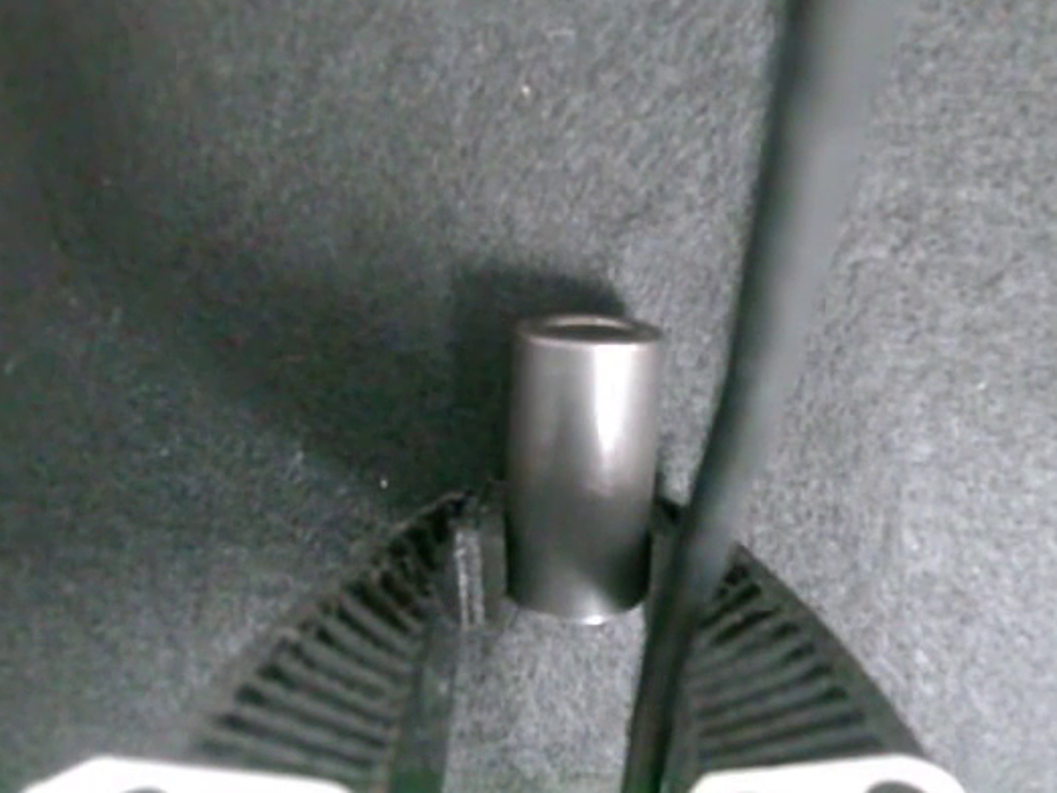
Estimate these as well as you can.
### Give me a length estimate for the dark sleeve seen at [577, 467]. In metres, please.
It's 0.044 metres long.

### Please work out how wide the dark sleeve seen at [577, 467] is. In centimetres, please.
It's about 2.2 centimetres across.

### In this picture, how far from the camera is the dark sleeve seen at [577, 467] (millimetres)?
About 128 millimetres.

